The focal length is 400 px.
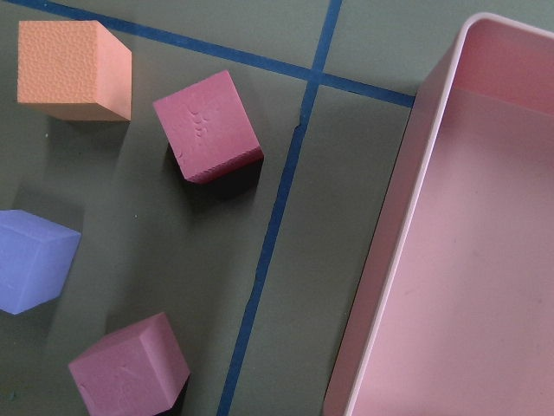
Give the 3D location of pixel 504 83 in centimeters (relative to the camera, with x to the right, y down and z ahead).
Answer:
(17.7, -9.6, 31.3)

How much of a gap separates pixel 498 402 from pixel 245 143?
307 millimetres

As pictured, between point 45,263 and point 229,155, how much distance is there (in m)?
0.168

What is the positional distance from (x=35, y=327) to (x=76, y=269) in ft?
0.214

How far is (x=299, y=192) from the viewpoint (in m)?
0.347

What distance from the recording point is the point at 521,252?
34.1cm

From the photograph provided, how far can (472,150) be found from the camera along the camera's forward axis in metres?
0.340

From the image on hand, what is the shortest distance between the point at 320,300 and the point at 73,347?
0.224m

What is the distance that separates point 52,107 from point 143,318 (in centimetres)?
18.8

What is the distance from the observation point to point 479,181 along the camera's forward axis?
34.0 centimetres

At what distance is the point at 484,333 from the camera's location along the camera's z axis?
343 mm

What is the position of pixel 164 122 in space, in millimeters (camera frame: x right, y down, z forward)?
(-83, -61, 292)

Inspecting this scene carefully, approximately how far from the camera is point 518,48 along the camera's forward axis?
0.863 feet

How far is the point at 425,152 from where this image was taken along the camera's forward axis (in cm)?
24.3

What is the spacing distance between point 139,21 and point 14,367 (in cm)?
32.7

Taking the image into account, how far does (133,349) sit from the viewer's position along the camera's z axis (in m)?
0.295

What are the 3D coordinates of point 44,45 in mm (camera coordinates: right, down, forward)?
(-171, -118, 291)

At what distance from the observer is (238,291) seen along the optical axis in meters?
0.350

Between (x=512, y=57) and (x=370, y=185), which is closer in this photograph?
(x=512, y=57)

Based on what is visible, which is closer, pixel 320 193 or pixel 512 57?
pixel 512 57

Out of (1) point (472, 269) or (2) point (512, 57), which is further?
(1) point (472, 269)
